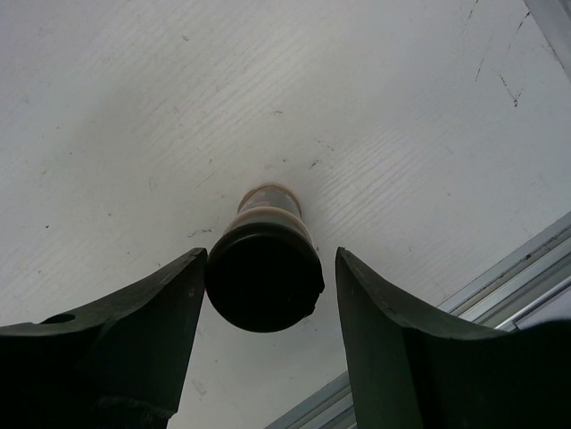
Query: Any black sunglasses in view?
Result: No
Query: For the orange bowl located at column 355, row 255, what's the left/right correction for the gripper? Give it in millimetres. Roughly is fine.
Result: Orange bowl not visible
Query: Please say if the metal rail located at column 500, row 286 is on the left or right of the tool.
Result: Right
